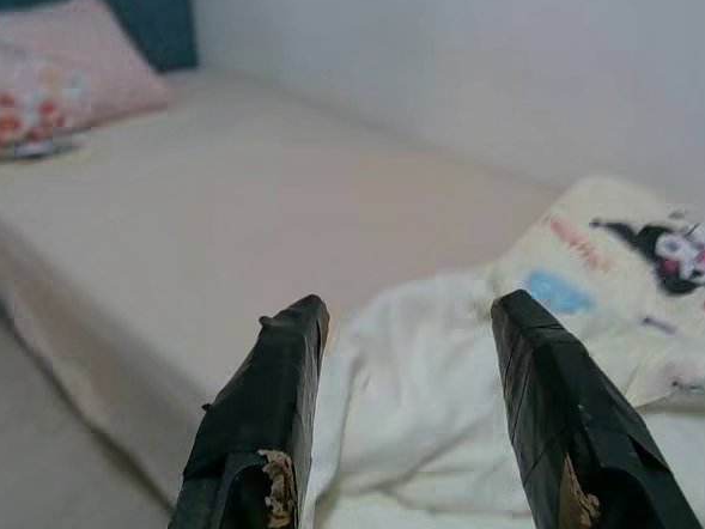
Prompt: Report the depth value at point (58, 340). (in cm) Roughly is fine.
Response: roughly 82 centimetres

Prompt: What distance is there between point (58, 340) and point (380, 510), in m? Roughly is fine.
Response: roughly 0.67 metres

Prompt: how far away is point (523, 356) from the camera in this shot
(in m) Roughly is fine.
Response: roughly 0.08 metres

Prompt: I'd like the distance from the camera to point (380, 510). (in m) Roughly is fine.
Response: roughly 0.39 metres

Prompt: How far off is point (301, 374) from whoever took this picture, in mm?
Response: roughly 74 millimetres

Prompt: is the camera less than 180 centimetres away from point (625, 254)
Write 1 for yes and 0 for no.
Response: 1

